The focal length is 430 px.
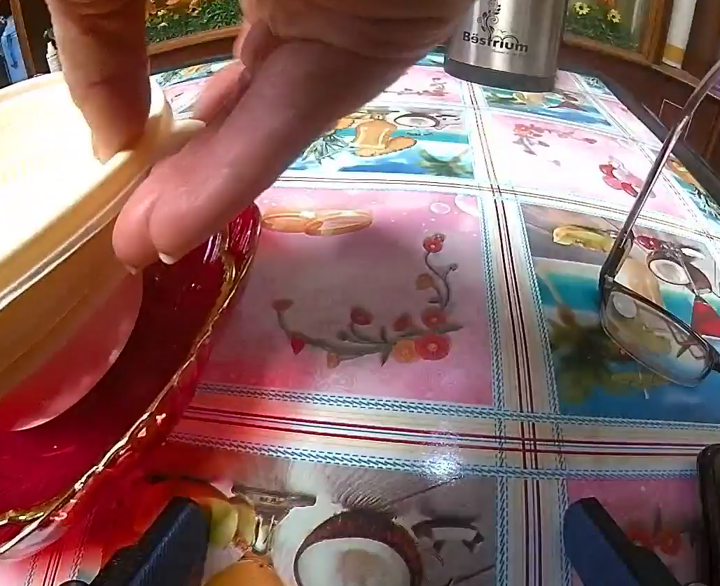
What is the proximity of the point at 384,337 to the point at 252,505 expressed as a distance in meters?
0.073

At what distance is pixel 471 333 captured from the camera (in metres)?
0.152

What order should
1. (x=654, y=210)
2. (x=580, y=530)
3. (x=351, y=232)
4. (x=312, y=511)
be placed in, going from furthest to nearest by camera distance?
(x=654, y=210), (x=351, y=232), (x=312, y=511), (x=580, y=530)

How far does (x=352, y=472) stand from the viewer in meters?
0.115

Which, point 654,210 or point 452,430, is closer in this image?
point 452,430

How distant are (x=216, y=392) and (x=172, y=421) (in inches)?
0.72

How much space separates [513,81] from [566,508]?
0.415 m

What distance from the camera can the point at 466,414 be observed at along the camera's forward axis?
0.418 feet

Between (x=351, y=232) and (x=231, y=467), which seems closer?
(x=231, y=467)

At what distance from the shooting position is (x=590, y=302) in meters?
0.162

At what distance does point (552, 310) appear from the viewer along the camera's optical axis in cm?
15.9

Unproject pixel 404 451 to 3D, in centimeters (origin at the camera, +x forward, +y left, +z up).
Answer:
(11.9, -1.3, -4.6)

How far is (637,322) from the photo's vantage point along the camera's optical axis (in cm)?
15.2

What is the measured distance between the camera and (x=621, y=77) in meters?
0.975

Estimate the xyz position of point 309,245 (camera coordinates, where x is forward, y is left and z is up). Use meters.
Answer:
(0.193, 0.023, 0.022)

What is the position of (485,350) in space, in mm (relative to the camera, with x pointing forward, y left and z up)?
(146, -44, -19)

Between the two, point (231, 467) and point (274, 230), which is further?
point (274, 230)

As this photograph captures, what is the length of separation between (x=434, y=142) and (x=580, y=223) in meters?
0.116

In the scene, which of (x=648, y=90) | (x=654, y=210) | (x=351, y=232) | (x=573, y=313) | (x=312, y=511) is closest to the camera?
(x=312, y=511)

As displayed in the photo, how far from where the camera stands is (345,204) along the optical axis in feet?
0.714

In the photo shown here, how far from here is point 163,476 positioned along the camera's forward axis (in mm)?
115

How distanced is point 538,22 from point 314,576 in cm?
47.5

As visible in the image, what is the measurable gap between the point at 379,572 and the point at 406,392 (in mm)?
58
